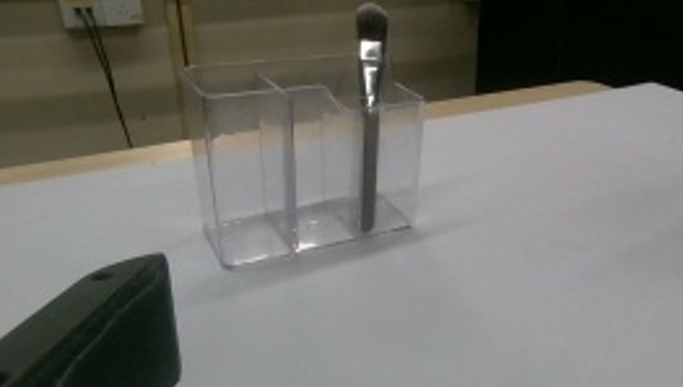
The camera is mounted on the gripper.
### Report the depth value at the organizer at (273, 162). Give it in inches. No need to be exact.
about 12 in

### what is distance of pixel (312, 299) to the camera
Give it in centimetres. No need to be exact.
about 30 cm

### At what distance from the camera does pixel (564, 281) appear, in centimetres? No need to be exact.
about 31 cm

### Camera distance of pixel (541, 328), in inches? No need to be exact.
about 11 in

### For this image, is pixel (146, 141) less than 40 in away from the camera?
no

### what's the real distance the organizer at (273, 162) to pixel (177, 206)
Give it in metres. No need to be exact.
about 0.12 m

